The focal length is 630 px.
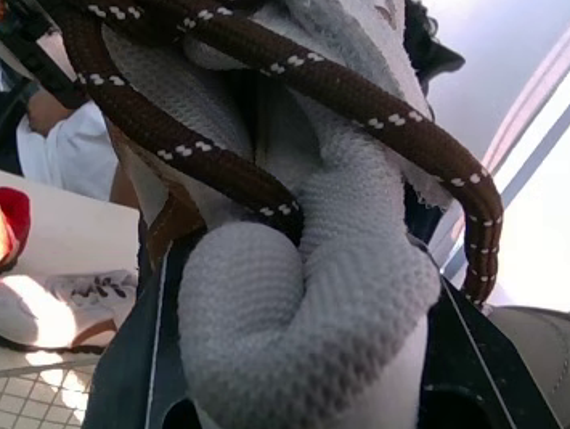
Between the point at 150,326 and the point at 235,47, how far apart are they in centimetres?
3.3

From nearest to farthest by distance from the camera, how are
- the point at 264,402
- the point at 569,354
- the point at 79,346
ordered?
the point at 264,402 < the point at 569,354 < the point at 79,346

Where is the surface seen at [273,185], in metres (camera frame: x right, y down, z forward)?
(-0.001, -0.003, 0.067)

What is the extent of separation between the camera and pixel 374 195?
6.5 cm

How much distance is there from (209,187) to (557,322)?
6.32 inches

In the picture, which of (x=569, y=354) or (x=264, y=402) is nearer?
(x=264, y=402)

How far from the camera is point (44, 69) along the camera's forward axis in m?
0.20

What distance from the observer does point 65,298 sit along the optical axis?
48.9 cm

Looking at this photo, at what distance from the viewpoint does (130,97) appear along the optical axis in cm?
6.8

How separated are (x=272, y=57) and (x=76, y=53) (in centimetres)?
2.2

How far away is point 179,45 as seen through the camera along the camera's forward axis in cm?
7.5

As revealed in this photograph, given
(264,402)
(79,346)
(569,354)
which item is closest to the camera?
(264,402)

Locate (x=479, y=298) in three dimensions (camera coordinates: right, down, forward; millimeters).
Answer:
(26, 11, 86)

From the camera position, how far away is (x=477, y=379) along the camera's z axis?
6.7 centimetres

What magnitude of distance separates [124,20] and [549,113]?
1.19m

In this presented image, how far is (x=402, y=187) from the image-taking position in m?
0.07

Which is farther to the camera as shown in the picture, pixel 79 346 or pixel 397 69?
pixel 79 346

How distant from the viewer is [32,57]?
19.6 centimetres

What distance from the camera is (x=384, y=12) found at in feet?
0.31

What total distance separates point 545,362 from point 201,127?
0.14 m

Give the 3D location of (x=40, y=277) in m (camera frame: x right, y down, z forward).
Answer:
(-0.205, 0.052, 0.505)
